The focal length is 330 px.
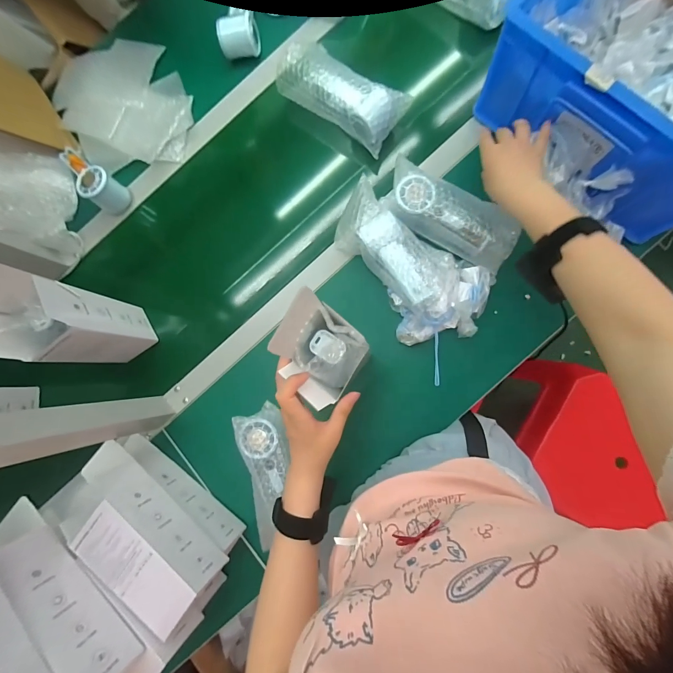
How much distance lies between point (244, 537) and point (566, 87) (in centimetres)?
74.5

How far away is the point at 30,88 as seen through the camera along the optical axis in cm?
60.0

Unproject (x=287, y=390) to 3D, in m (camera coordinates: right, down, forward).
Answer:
(-0.049, 0.054, 0.330)

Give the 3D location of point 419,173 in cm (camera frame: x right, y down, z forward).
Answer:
(12.4, -24.3, 48.9)

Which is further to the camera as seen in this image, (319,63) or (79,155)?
(79,155)

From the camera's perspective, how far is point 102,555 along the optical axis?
39.3 centimetres

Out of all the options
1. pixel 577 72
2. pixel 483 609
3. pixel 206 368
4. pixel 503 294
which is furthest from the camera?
pixel 206 368

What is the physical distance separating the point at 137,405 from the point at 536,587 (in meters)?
0.830

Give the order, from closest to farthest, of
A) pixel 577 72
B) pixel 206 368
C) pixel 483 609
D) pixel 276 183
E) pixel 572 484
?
pixel 483 609 → pixel 577 72 → pixel 206 368 → pixel 572 484 → pixel 276 183

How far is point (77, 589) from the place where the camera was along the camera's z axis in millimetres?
371

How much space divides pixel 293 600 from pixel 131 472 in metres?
0.279

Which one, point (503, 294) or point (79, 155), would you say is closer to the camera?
point (503, 294)

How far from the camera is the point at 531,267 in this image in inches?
15.15

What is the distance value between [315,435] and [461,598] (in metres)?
0.200

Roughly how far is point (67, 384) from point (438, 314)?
68.9cm

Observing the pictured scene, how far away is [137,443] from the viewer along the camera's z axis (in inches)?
21.45

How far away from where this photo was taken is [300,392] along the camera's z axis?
336 millimetres

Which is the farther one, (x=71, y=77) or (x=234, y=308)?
(x=234, y=308)

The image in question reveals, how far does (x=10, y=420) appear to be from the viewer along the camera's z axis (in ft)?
1.759

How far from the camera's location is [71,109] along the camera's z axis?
0.623 m

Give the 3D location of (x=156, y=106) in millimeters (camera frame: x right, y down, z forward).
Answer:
(-323, -414, 592)

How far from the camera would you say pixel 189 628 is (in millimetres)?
407

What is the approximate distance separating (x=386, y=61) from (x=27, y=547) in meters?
1.435
